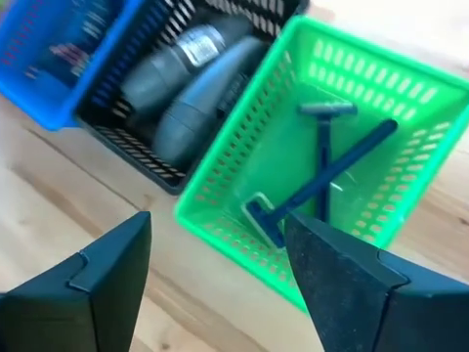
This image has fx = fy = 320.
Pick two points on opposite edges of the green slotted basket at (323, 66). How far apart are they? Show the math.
True span: about 11.4 cm
Edges: (239, 100), (410, 210)
Span in the image = sqrt((410 - 239)^2 + (210 - 100)^2) = 203 px
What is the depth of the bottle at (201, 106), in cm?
22.9
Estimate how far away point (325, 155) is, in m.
0.228
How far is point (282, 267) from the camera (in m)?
0.212
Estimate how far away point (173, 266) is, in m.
0.262
